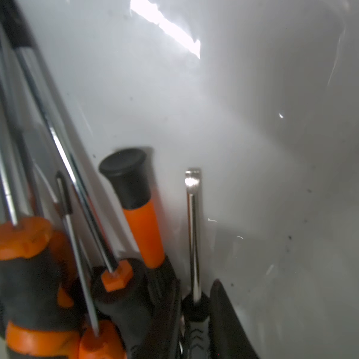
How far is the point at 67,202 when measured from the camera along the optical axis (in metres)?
0.09

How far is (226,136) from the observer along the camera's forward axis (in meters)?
0.07

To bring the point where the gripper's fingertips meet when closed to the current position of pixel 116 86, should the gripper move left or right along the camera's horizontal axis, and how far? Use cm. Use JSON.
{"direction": "left", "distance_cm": 2.8}

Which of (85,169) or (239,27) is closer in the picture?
(239,27)

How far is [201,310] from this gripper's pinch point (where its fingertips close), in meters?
0.02

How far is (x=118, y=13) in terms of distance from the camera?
0.06 metres

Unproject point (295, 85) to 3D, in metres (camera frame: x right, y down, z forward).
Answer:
(0.036, -0.027, 0.060)

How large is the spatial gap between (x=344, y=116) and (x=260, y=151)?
27 mm

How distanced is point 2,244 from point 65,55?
0.07 m

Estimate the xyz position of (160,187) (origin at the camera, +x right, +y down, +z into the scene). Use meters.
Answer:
(-0.008, 0.003, 0.083)

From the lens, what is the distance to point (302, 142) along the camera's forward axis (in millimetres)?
67

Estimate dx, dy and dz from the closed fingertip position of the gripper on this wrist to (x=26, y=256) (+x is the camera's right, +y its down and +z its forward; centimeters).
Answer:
(-6.5, -2.3, -1.5)

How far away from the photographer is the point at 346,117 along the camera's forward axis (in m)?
0.06

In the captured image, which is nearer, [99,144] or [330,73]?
[330,73]

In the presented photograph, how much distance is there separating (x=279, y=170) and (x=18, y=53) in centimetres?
9.4

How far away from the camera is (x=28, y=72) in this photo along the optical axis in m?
0.07

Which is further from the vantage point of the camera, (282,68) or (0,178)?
(0,178)

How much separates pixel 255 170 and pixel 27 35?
0.279 feet

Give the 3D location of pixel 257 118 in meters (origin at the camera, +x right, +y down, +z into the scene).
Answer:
(0.026, -0.019, 0.066)

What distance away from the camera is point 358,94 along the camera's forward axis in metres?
0.06

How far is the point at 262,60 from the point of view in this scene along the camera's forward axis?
0.06m

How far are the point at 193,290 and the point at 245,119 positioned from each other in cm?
6.6

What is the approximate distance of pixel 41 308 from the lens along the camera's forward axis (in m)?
0.09

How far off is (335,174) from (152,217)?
0.07 m
